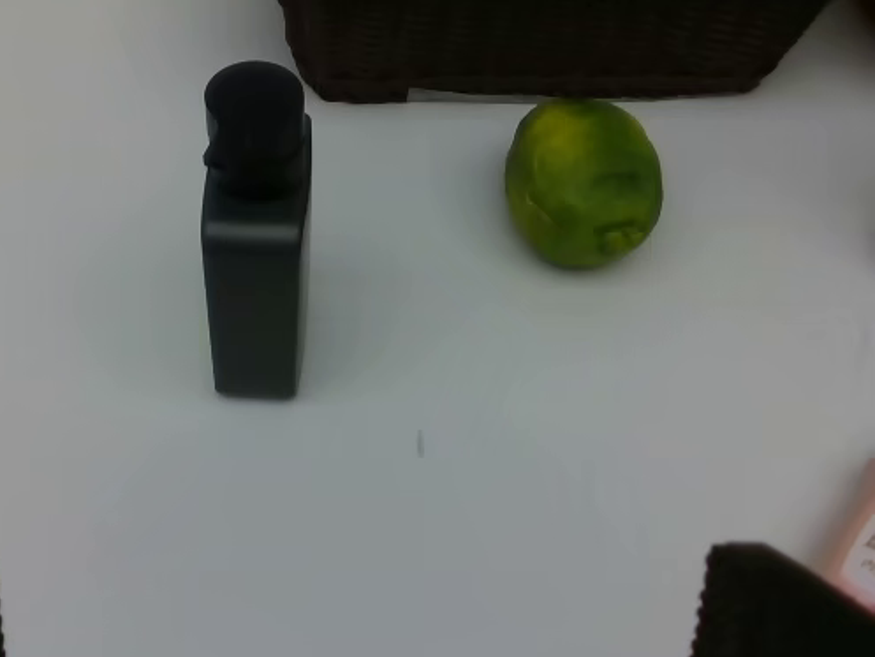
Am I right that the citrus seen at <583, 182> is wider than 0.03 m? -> yes
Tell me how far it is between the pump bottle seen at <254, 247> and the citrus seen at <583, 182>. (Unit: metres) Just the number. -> 0.167
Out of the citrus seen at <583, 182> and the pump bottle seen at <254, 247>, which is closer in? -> pump bottle
